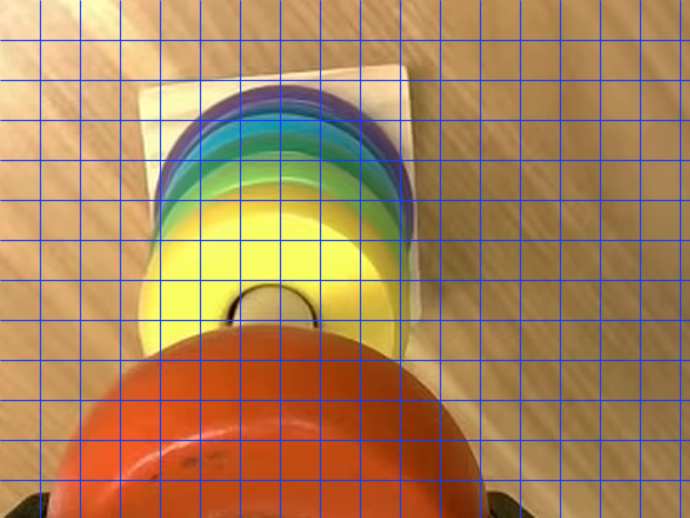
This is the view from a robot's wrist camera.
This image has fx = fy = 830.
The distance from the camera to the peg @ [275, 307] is 0.144m.
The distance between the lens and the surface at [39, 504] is 0.091m.
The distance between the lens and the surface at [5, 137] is 0.267m.
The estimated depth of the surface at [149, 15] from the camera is 0.262m.
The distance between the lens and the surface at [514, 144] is 0.281m.
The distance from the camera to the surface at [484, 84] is 0.276m.
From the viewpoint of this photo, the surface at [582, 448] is 0.309m away.
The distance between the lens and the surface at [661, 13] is 0.275m.
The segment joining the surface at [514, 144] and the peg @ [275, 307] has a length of 0.160m.
